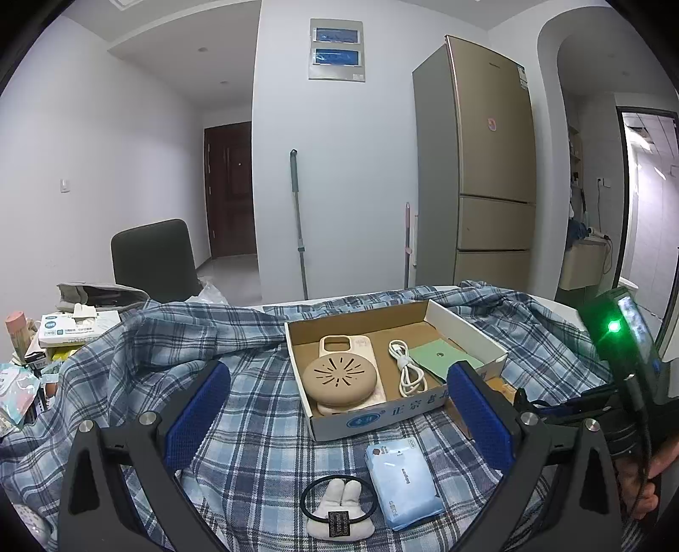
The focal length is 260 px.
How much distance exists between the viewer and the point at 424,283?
1.50 m

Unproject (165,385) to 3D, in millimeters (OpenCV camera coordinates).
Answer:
(-195, 111, 231)

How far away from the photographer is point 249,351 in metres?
0.35

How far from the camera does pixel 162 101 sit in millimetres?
1835

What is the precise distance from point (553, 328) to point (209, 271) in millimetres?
3715

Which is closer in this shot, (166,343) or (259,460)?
(259,460)

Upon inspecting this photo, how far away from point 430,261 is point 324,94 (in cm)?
114.0

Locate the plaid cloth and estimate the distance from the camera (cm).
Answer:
(255, 433), 22.0 cm

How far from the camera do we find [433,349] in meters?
0.35

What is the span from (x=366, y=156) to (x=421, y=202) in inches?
16.19

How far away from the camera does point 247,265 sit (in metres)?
3.59

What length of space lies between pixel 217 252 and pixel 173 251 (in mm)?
3360

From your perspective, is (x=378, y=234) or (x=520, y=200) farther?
(x=378, y=234)

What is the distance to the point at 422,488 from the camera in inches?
5.46

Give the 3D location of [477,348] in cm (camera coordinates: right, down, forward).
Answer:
(18.9, 8.5, 31.4)

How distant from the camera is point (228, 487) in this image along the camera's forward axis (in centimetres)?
15.7

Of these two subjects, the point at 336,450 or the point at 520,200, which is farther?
the point at 520,200

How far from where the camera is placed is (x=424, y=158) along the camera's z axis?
1.28 m
